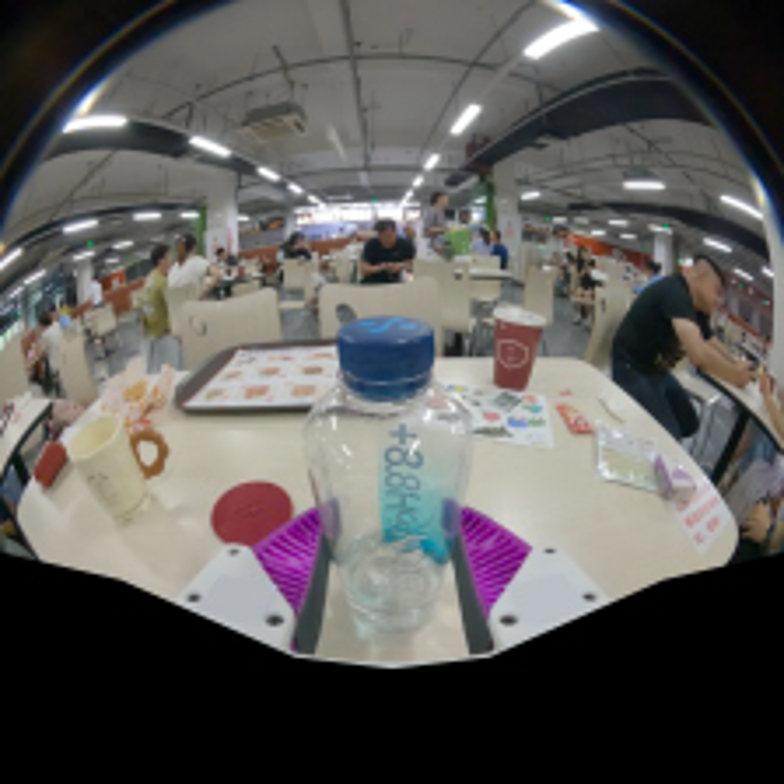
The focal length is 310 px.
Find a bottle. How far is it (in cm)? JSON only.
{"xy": [386, 449], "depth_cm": 8.1}
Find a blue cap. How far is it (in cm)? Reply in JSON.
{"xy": [383, 358], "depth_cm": 7.9}
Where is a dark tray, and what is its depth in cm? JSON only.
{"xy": [211, 369], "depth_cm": 55.9}
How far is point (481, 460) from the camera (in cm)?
34.2
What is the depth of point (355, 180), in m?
6.24
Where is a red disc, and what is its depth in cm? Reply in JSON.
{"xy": [250, 512], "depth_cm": 26.5}
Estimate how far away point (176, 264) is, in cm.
172.4
